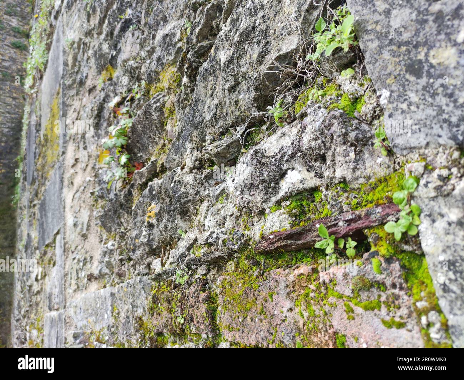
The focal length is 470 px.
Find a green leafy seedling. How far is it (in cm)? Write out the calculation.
Pixel: (406, 211)
Edge pixels: (398, 241), (411, 175)
Apparent span = √((411 - 398)² + (241 - 175)²) = 67 px
True span ≈ 8.7 cm
Distance from the camera = focal length × true span / apparent span = 470 × 8.7 / 67 = 61.0 cm
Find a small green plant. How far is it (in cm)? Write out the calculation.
Pixel: (121, 139)
Edge pixels: (108, 187), (136, 84)
Apparent span = √((136 - 108)² + (187 - 84)²) = 107 px
True span ≈ 27.1 cm
Distance from the camera = focal length × true span / apparent span = 470 × 27.1 / 107 = 119.0 cm
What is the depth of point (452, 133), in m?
0.591
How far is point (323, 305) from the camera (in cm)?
66.0
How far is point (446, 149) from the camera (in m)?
0.594
